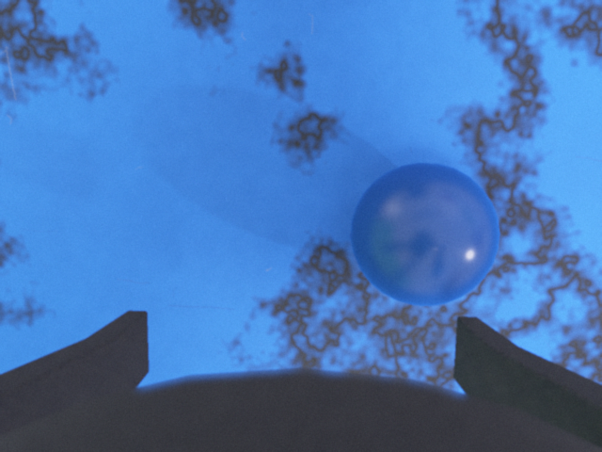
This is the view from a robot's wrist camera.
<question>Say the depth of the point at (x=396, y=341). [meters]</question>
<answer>0.212</answer>
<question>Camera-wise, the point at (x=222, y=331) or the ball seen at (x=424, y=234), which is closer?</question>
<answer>ball seen at (x=424, y=234)</answer>
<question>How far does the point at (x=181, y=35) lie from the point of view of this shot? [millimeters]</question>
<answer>194</answer>
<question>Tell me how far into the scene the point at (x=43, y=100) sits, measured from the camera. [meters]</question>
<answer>0.200</answer>
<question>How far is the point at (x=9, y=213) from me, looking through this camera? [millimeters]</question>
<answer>209</answer>
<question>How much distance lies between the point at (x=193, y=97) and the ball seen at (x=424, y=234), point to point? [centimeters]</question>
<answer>12.0</answer>
